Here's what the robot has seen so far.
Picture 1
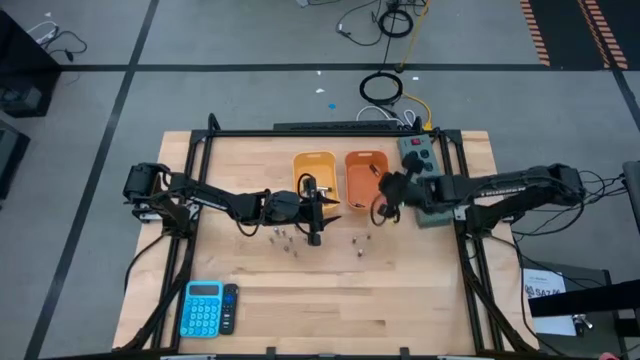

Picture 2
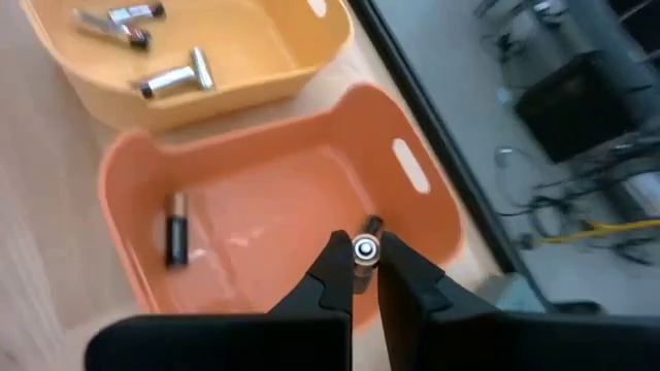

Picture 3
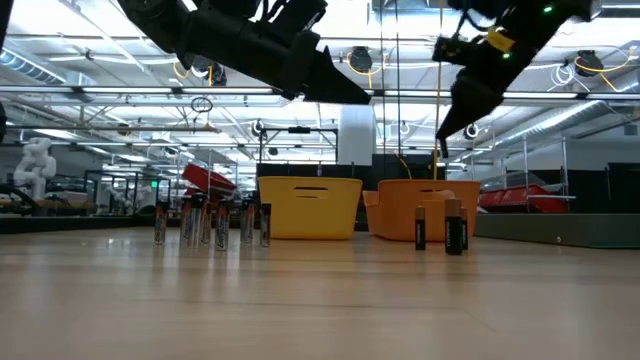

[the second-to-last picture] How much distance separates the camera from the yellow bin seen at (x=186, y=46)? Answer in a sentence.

It's about 27.5 cm away.

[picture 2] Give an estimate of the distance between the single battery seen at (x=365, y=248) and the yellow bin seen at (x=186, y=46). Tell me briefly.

26.0 cm or so.

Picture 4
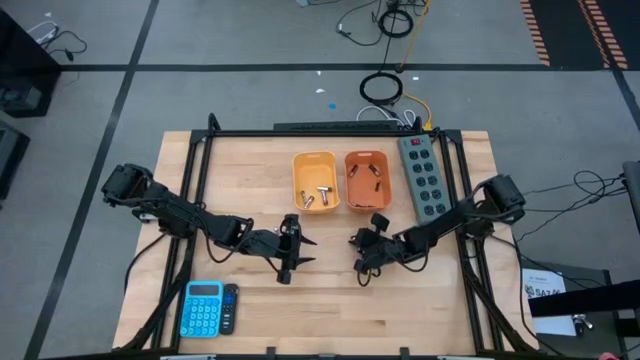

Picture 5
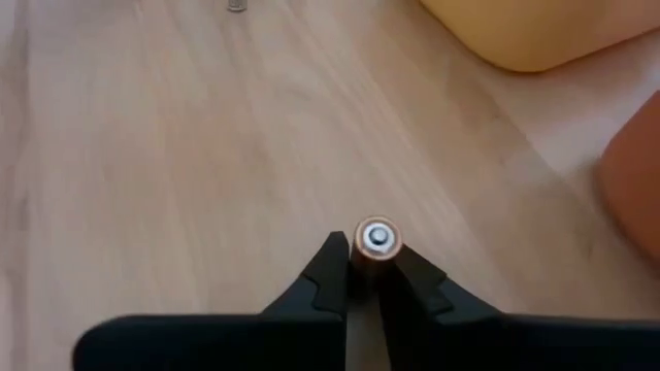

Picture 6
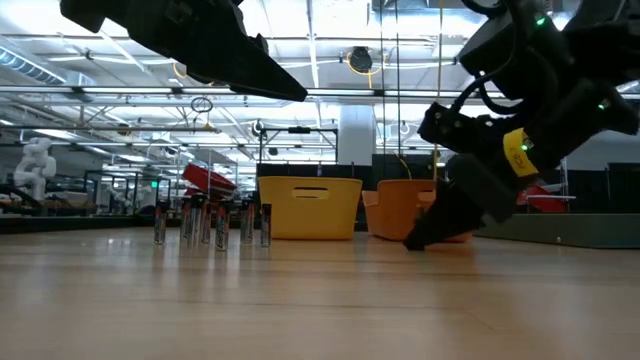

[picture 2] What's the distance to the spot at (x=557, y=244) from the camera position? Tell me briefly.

Roughly 192.8 cm.

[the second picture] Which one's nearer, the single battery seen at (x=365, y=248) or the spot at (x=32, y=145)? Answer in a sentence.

The single battery seen at (x=365, y=248) sits closer.

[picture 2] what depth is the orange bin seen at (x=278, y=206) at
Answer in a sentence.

The orange bin seen at (x=278, y=206) sits about 26.3 cm away.

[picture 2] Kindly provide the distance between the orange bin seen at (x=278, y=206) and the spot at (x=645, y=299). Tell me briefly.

Roughly 286.1 cm in a straight line.

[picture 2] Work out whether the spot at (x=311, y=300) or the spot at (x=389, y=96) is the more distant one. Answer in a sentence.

I'd go with the spot at (x=389, y=96).

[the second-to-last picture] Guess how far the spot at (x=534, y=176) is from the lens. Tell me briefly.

12.9 cm from the camera.

